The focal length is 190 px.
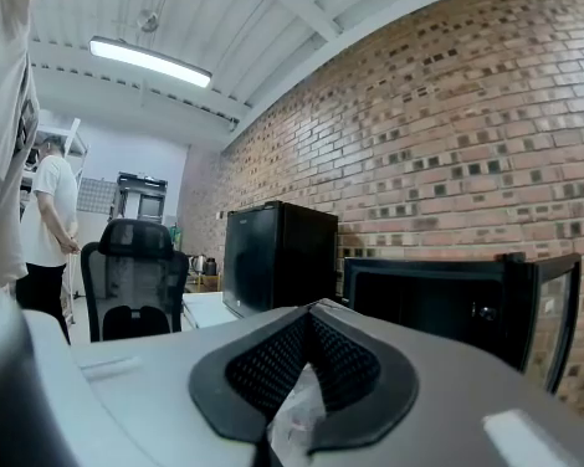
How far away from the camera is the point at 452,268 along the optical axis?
262mm

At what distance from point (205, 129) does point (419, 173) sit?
107.79 inches

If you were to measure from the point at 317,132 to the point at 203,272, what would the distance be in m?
1.873

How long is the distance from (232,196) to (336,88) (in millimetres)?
1534

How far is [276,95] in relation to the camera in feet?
5.089

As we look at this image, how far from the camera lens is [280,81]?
1.637 meters

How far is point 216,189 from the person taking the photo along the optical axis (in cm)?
263.4

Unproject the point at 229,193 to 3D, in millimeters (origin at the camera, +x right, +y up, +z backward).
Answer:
(-755, 473, -2173)

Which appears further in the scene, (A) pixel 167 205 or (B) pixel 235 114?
(A) pixel 167 205

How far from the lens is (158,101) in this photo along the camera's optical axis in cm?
187.6

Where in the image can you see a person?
(46, 221)

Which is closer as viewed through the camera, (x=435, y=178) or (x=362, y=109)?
(x=435, y=178)

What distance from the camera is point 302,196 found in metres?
1.135

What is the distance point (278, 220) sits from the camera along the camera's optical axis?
62.1cm

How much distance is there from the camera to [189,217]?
14.096ft

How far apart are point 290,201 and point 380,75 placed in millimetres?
927

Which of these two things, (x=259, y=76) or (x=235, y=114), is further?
(x=235, y=114)

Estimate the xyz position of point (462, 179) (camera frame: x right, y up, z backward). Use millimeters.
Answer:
(588, 178, -480)
